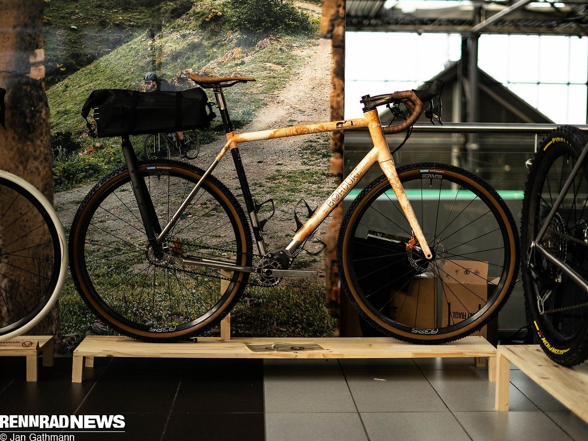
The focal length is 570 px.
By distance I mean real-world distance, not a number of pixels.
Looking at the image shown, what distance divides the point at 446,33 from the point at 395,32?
1.00 ft

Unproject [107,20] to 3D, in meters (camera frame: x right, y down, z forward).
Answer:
(-0.92, -0.98, 2.78)

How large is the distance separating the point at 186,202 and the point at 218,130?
1.70ft

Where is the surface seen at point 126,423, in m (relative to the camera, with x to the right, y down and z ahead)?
(-0.60, 0.72, 2.01)

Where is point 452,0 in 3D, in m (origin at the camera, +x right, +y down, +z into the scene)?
(0.91, -1.26, 3.23)

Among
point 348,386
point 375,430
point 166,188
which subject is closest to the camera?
point 375,430

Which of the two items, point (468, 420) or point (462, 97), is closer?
point (468, 420)

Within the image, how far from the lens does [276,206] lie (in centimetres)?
287

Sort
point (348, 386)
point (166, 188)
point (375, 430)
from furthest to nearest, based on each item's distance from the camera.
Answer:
point (166, 188)
point (348, 386)
point (375, 430)

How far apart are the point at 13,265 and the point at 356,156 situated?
1.82 meters

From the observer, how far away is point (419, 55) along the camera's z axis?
3136 mm

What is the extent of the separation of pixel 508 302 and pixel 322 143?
140cm

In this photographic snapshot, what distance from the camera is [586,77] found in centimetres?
327

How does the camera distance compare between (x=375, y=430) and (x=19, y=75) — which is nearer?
(x=375, y=430)

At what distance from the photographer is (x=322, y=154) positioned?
2.86 m

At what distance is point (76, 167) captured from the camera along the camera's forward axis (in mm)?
2821

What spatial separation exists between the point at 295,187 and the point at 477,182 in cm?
89

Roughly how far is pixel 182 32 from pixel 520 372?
2289 millimetres

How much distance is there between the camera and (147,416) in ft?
6.80

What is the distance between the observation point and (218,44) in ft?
9.25

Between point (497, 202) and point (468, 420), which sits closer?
point (468, 420)

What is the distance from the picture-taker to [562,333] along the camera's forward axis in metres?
2.12

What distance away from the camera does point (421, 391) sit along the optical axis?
2363 millimetres
